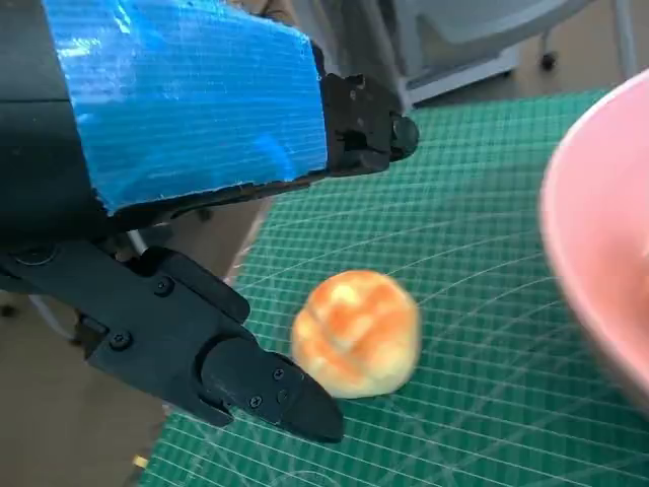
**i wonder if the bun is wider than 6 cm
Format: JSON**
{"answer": true}

